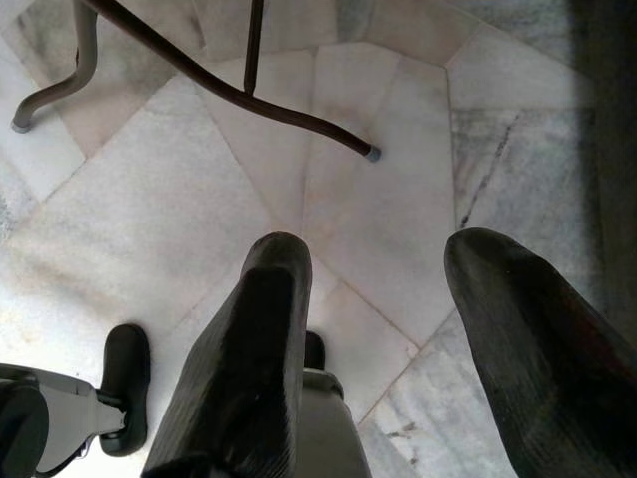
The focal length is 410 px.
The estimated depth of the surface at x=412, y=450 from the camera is 61.9cm.
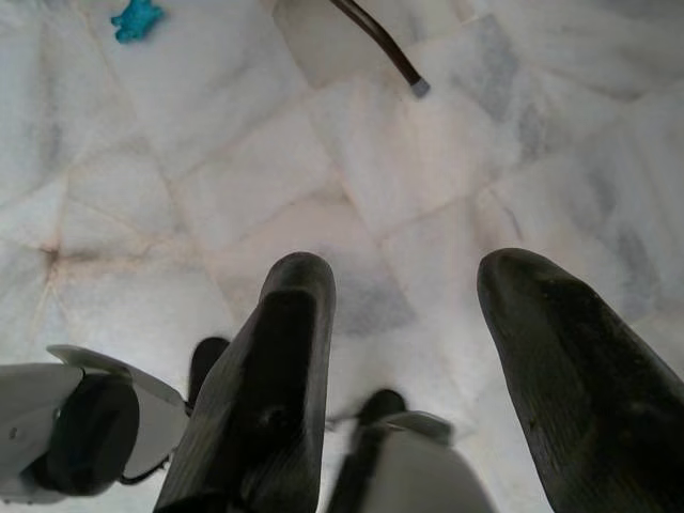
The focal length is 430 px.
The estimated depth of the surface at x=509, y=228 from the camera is 66.8cm.
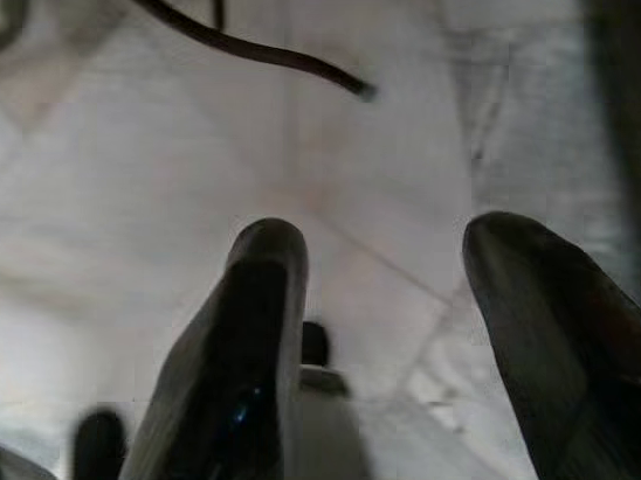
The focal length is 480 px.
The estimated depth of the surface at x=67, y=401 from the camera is 61.5cm.
